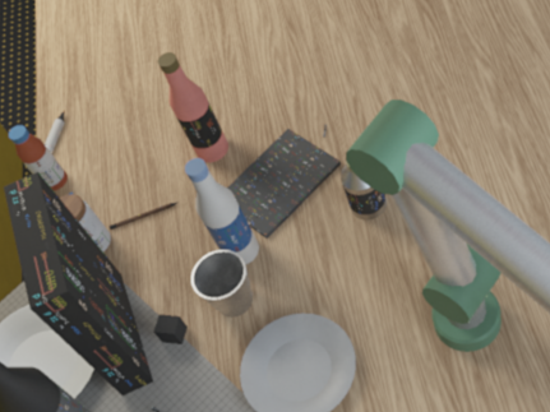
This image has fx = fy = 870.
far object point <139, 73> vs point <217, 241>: point <139, 73>
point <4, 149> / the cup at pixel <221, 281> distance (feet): 4
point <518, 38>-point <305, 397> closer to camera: point <305, 397>
